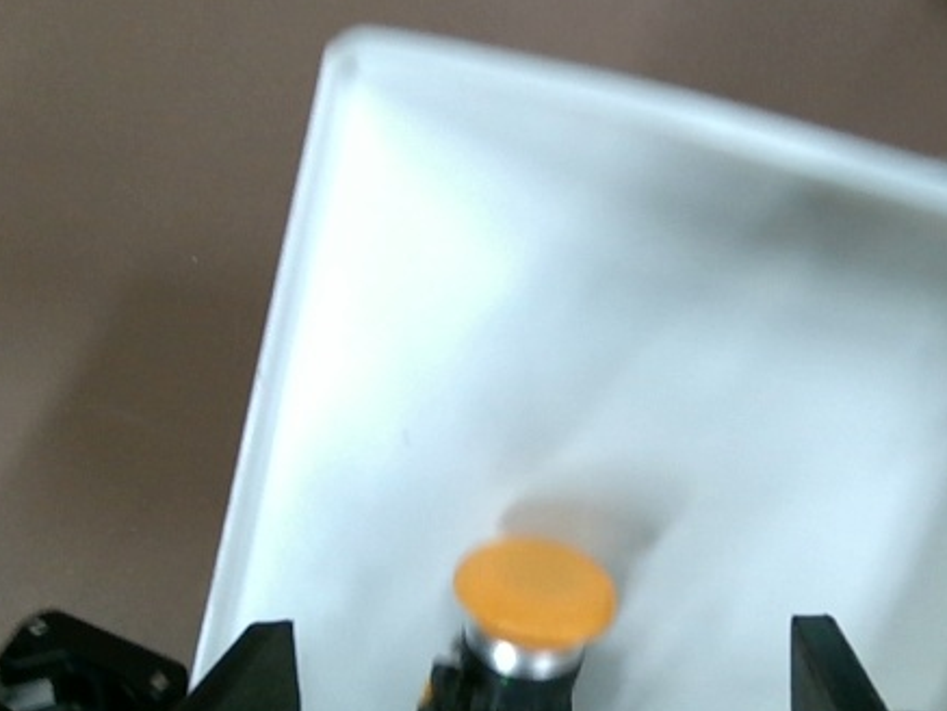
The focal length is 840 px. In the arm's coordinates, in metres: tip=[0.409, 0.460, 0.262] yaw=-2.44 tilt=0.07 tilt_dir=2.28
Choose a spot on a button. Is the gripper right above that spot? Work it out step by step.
Button: pixel (525, 616)
Where the gripper would land: (556, 505)
Error right in the image ≈ -0.007 m
Error up in the image ≈ -0.019 m
Image right, in the arm's axes = (cos(yaw), sin(yaw)) = (cos(-2.44), sin(-2.44)) = (-0.764, -0.645)
Image up, in the arm's axes = (-sin(yaw), cos(yaw)) = (0.645, -0.764)
Move = error right · image right + error up · image up = -0.007 · (-0.764, -0.645) + (-0.019) · (0.645, -0.764) = (-0.007, 0.019) m
Target = tip + move = (0.409, 0.460) + (-0.007, 0.019) = (0.402, 0.479) m
Length of the move = √((-0.007)² + 0.019²) = 0.02025 m
Lined up (within 0.02 m)? 0.02025 ≥ 0.02, so no
